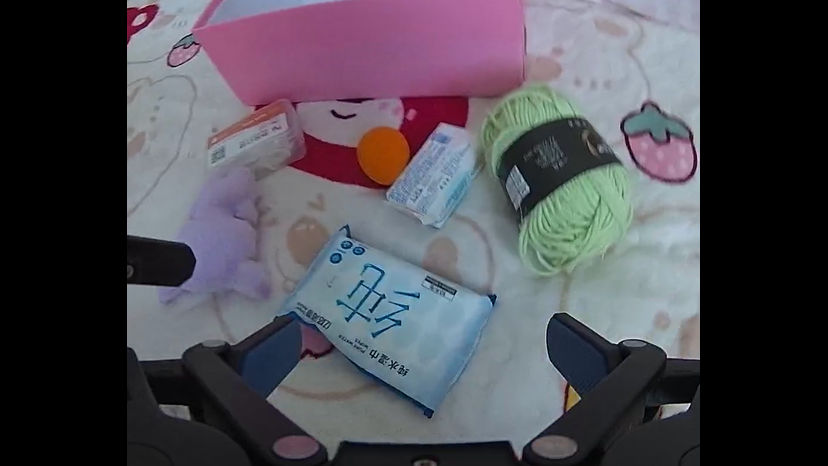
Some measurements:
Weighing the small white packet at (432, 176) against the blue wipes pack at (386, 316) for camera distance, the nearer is the blue wipes pack.
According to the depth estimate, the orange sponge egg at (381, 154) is 32.0 cm from the camera.
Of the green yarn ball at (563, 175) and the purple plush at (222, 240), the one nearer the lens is the green yarn ball.
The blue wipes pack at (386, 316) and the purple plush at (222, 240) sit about 13.1 cm from each other.
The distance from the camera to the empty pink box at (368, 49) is 32.9 cm.
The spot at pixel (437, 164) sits 31.3 cm from the camera.
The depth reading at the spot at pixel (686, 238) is 26.0 cm.
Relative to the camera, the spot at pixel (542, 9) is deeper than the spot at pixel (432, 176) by 9.3 cm.
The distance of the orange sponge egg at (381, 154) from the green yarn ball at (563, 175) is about 14.0 cm.
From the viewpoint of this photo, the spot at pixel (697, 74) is 32.2 cm away.
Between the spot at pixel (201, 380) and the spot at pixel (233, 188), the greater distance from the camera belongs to the spot at pixel (233, 188).
